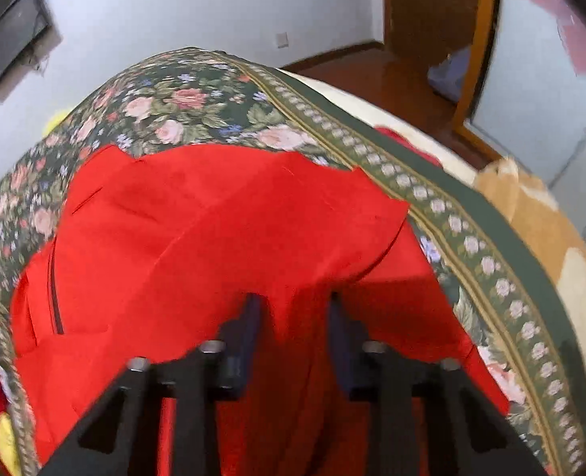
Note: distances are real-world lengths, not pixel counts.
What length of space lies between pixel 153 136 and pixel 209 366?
26.8 centimetres

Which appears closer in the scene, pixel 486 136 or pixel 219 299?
pixel 219 299

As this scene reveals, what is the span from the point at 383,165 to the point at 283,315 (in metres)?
0.145

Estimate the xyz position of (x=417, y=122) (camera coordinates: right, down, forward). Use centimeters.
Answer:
(57.4, -53.2, 94.0)

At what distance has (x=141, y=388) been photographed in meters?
0.052

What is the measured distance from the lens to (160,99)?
0.253m

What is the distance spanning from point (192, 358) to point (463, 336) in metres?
0.122

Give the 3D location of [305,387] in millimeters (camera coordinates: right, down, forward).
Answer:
(6, 64, 92)

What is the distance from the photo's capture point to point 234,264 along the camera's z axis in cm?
12.0

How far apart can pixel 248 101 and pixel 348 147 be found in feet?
0.505

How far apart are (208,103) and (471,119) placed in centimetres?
108.9

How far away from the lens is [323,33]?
45.60 inches

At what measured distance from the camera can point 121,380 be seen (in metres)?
0.053

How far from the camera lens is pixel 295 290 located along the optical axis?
11.4 cm

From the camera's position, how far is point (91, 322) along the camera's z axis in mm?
103

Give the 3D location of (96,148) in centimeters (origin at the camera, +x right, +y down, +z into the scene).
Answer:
(-25.3, -11.6, 22.6)

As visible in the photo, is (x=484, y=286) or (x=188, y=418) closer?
(x=188, y=418)

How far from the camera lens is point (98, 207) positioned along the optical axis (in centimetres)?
13.6

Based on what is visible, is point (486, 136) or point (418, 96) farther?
point (418, 96)

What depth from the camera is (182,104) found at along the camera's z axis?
25.9 centimetres

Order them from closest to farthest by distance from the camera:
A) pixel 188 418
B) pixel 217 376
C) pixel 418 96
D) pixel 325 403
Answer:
pixel 188 418 → pixel 217 376 → pixel 325 403 → pixel 418 96

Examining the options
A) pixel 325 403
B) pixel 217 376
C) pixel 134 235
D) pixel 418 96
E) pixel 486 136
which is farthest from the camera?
pixel 418 96

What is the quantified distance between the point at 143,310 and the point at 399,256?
0.455 feet
